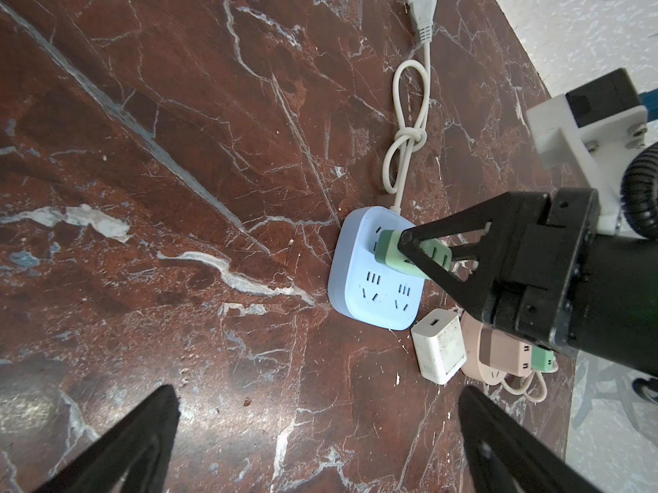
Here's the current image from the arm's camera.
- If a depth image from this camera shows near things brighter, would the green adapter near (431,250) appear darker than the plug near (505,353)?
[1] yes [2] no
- 2
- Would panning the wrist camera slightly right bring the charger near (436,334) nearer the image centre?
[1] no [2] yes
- 2
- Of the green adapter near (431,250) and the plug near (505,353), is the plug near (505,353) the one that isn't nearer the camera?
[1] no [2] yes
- 2
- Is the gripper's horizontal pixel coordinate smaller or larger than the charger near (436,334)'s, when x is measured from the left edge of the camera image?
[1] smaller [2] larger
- 1
